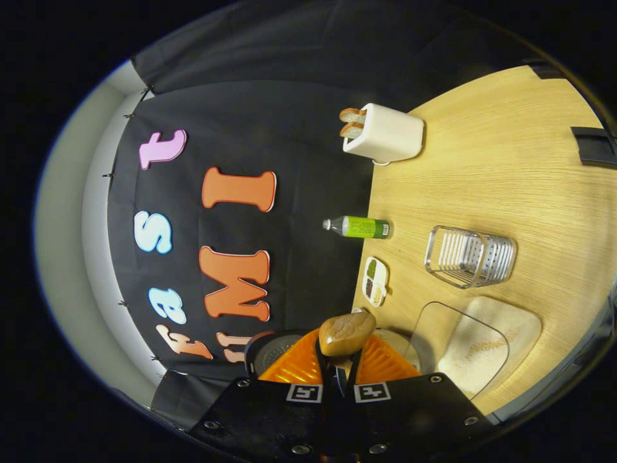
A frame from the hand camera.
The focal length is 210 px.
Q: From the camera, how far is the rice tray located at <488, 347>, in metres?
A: That's 0.170 m.
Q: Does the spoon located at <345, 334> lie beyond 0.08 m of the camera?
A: Yes
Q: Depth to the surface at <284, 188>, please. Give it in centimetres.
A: Around 79.4 cm.
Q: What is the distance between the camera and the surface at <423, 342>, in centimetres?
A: Looks like 35.7 cm.
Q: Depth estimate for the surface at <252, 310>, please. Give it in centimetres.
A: Estimated at 86.3 cm.
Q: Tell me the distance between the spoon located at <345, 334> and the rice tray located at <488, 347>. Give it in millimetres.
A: roughly 295 mm
